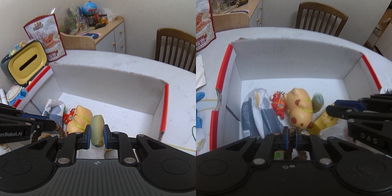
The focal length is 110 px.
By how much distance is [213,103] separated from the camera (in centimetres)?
20.3

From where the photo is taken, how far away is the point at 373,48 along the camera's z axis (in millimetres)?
1974

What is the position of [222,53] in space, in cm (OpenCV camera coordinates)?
(-22.0, -14.0, 27.3)

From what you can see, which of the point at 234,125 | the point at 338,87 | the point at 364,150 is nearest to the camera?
the point at 364,150

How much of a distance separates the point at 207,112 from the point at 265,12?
38.89 inches

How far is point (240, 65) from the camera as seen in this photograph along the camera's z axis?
0.199 metres

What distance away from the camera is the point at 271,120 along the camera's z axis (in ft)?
0.557

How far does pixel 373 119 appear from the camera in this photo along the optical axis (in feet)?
0.317

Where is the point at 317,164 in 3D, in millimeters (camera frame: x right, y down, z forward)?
(14, 38, 55)

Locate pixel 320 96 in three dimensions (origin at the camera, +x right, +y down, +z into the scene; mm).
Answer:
(45, -3, 193)

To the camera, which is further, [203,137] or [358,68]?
[358,68]

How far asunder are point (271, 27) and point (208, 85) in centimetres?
31.1

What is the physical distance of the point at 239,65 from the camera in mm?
197

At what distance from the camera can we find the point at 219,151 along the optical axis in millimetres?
58

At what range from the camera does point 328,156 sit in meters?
0.064

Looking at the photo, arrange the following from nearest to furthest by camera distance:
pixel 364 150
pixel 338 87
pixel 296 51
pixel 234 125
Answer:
pixel 364 150
pixel 234 125
pixel 296 51
pixel 338 87

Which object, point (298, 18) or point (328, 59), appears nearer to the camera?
point (328, 59)

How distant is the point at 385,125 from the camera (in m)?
0.075

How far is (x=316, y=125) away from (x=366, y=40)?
1517mm

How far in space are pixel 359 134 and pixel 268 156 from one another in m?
0.086

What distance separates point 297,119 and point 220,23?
466 millimetres

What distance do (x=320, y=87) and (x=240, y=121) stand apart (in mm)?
196

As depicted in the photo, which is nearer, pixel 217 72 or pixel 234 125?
pixel 234 125
